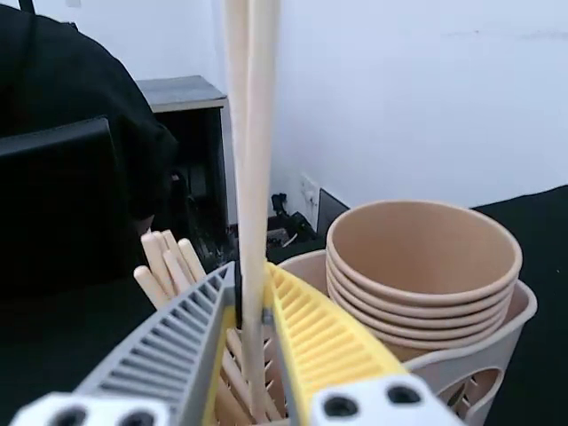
What's the distance to the surface at column 558, row 52 from the camera position?
approx. 631 millimeters
Which lies at the greater depth: the surface at column 207, row 292 or the surface at column 443, row 309?
the surface at column 443, row 309
What distance separates the surface at column 138, row 99 from the camera?
approx. 699 millimeters
Of the two, the surface at column 157, row 18 and the surface at column 57, row 342, which is closest to the camera?
the surface at column 57, row 342
Looking at this photo, what's the depth of the surface at column 486, row 230?
approx. 199 millimeters
